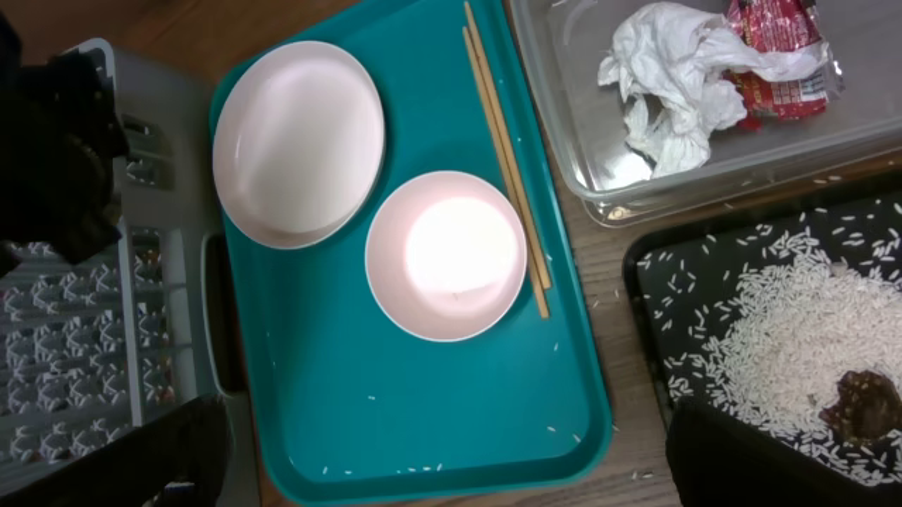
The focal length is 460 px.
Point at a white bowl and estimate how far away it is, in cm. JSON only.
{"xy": [299, 142], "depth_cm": 42.4}
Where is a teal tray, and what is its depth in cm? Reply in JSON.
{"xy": [486, 416], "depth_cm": 35.2}
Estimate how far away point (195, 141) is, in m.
0.447
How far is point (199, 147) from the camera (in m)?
0.449
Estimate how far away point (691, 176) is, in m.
0.276
